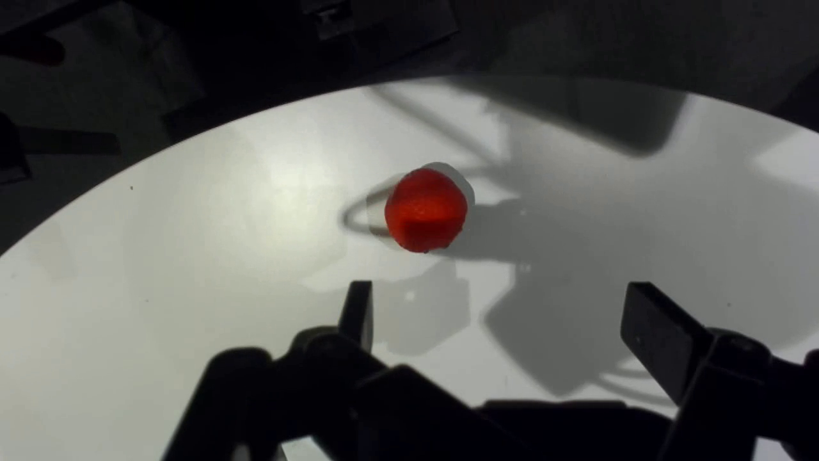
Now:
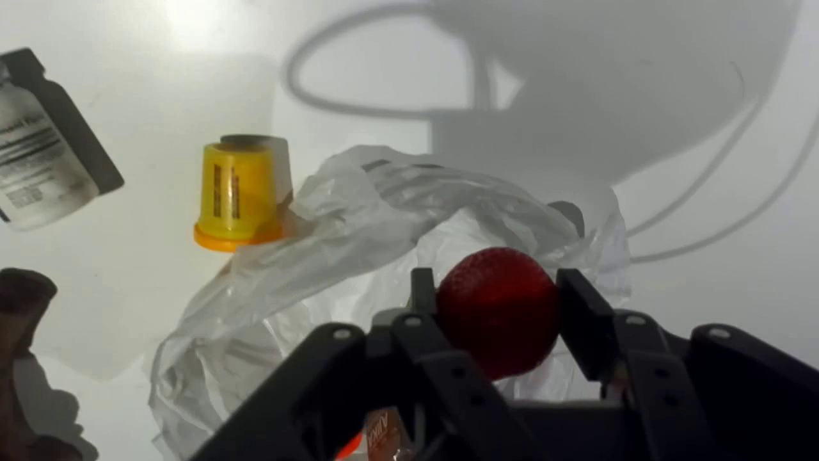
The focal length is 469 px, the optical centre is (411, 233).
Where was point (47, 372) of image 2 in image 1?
out of view
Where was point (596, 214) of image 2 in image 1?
out of view
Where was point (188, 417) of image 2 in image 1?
out of view
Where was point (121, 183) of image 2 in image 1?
out of view
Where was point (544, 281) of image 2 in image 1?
moved
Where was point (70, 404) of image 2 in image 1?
out of view
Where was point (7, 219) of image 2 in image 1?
out of view
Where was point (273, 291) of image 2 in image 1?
out of view
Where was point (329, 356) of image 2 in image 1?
on the gripper
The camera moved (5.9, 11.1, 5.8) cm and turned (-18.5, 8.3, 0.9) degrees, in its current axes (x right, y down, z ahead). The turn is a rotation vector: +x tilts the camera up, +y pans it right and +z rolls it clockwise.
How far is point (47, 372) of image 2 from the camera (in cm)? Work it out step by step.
In image 1: out of view, so can't triangulate
Depth ≈ 34.6 cm
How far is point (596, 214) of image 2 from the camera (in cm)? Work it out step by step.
In image 1: out of view, so can't triangulate
Depth ≈ 34.8 cm
